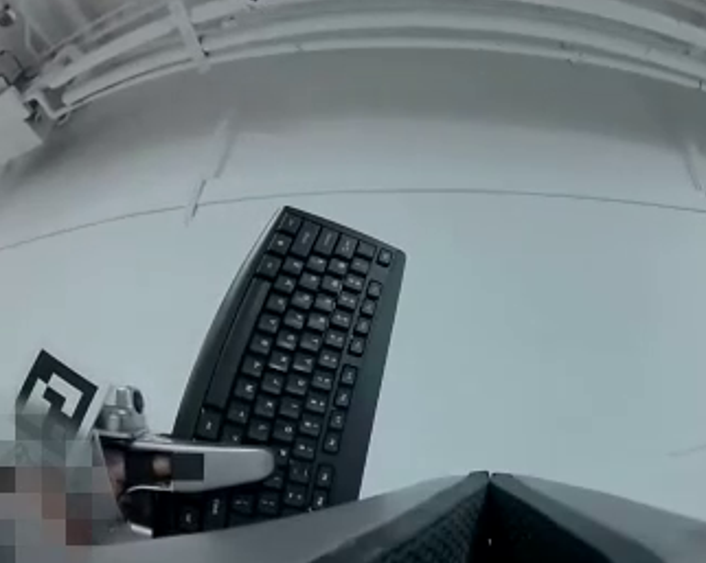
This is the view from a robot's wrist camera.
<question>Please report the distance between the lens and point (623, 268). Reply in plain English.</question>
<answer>It's 38.3 inches away.</answer>
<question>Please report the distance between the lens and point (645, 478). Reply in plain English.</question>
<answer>It's 25.5 inches away.</answer>
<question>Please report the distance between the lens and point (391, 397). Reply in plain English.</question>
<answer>It's 40.1 inches away.</answer>
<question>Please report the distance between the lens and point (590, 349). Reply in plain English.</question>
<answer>It's 35.1 inches away.</answer>
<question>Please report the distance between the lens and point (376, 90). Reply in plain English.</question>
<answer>It's 66.0 inches away.</answer>
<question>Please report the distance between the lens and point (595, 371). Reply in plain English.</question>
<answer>It's 33.6 inches away.</answer>
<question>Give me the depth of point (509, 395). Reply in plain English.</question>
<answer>Around 35.9 inches.</answer>
